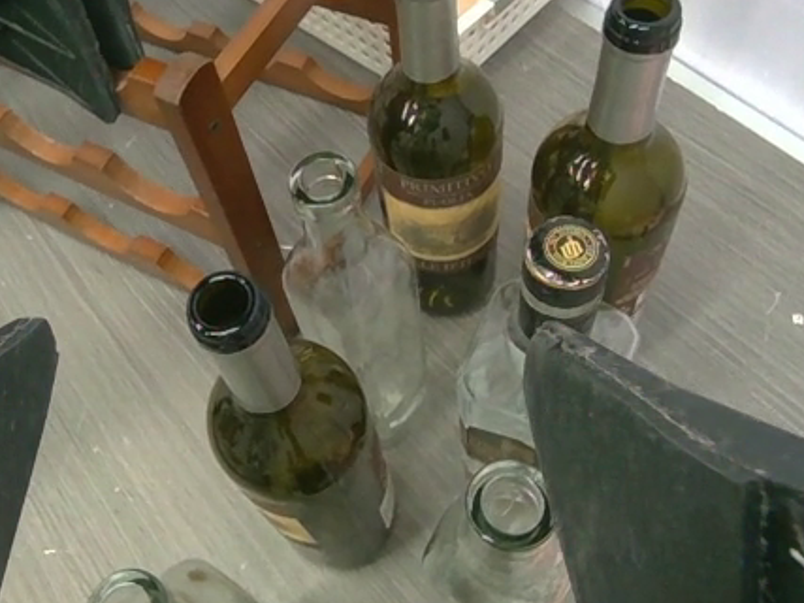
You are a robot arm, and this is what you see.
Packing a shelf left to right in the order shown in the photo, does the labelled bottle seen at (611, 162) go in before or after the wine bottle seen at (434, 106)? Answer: after
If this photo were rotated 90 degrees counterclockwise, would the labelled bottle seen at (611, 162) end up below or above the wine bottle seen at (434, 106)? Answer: above
